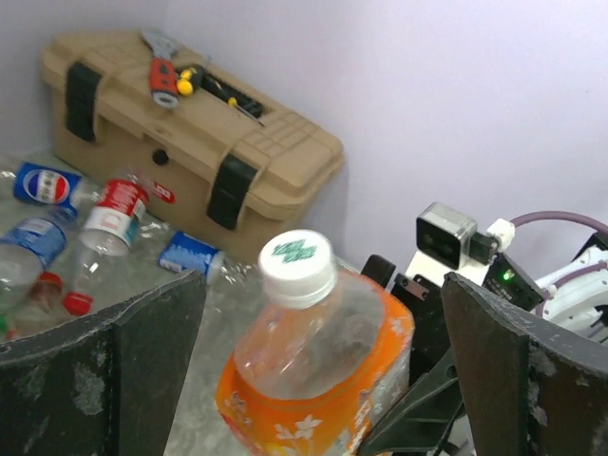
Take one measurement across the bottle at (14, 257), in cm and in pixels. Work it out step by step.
True span ≈ 6.4 cm
Opposite edges: (1, 236), (32, 284)
Span in pixels = √((32 − 1)² + (284 − 236)²) = 57 px
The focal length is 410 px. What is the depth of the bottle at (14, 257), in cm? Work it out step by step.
Distance from the camera = focal length × true span ÷ span in pixels = 410 × 6.4 ÷ 57 = 46.0 cm
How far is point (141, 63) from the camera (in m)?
0.615
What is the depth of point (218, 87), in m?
0.661
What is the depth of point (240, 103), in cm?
67.0
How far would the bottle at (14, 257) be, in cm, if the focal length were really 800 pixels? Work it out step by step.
Distance from the camera = focal length × true span ÷ span in pixels = 800 × 6.4 ÷ 57 = 89.8 cm
